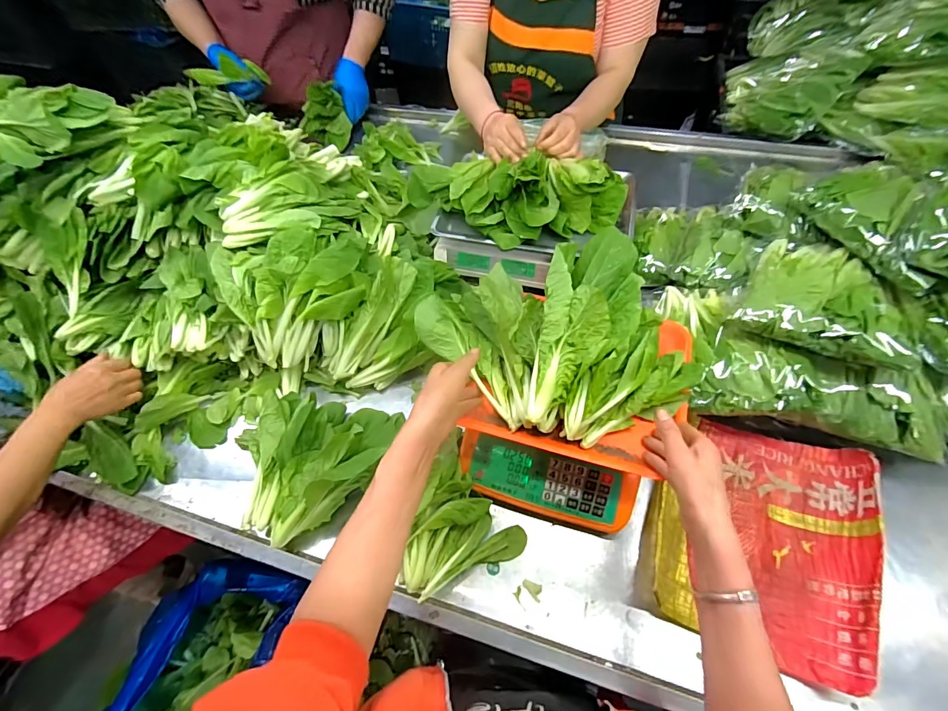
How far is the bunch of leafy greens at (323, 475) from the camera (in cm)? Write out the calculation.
Edge pixels: (235, 440), (392, 440)
Real size ≈ 22.4 cm
Size in pixels = 392 - 235 = 157 px
Focal length ≈ 430 px
Depth = focal length · real size / size in pixels = 430 · 22.4 / 157 = 61.4 cm
